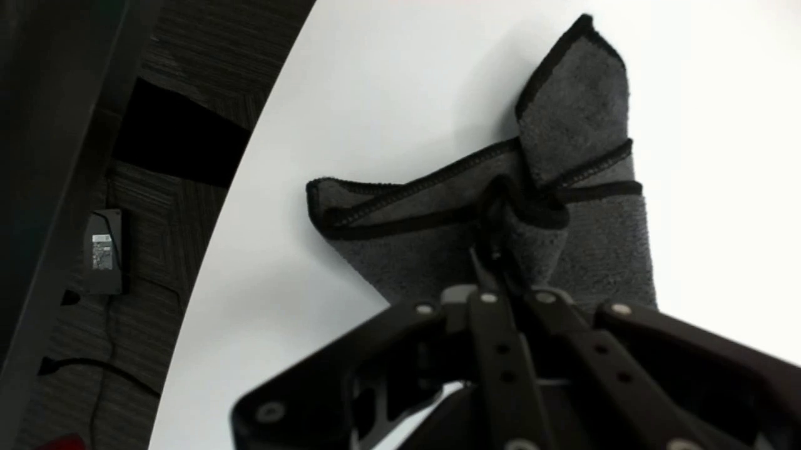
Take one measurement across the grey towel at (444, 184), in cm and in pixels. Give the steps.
Actual size ≈ 14.0 cm
Edge pixels: (308, 204), (631, 159)
Size in pixels = √((631 - 308)² + (204 - 159)²) = 326 px
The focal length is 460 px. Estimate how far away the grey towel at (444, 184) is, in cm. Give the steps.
Distance = focal length × actual size / size in pixels = 460 × 14.0 / 326 = 19.8 cm
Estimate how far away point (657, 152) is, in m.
0.235
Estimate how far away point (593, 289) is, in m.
0.186
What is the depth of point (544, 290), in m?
0.131
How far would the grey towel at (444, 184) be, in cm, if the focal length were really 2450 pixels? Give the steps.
Distance = focal length × actual size / size in pixels = 2450 × 14.0 / 326 = 105.2 cm
